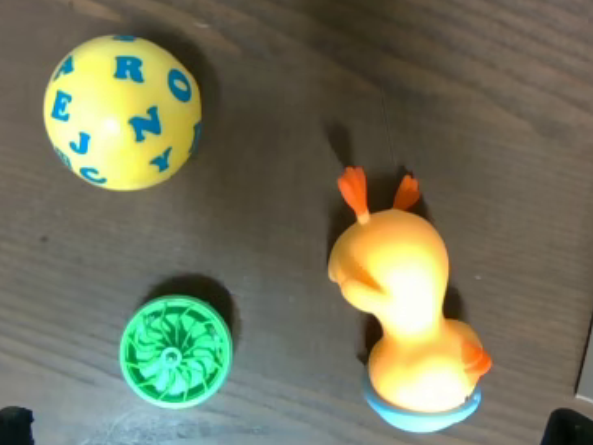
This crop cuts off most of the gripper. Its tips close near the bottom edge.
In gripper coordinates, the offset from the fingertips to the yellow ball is 2 inches to the left, 1 inch up and 5 inches forward.
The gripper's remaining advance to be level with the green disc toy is 5 inches.
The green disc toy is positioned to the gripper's left.
